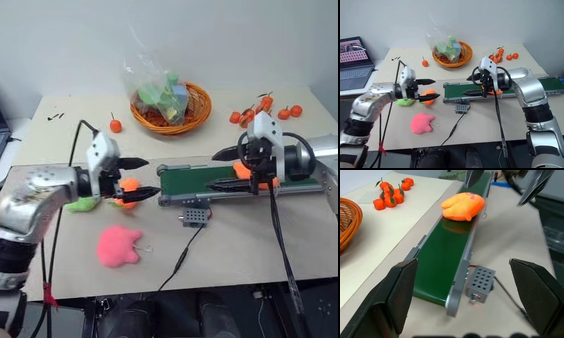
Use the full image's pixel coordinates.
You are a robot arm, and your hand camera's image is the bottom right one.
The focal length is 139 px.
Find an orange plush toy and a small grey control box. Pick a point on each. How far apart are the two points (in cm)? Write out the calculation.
Orange plush toy: pixel (463, 206), depth ~ 29.0 cm
Small grey control box: pixel (480, 284), depth ~ 23.7 cm
Offset across the image ~ 15.6 cm
Depth offset = 29.0 - 23.7 = 5.3 cm
Straight-line distance = sqrt(offset across the image**2 + depth offset**2) = sqrt(15.6**2 + 5.3**2) = 16.5 cm
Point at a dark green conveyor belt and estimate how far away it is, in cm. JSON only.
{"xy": [441, 264], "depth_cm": 22.2}
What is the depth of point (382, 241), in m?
0.350
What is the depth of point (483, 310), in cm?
23.6
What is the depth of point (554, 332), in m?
0.063
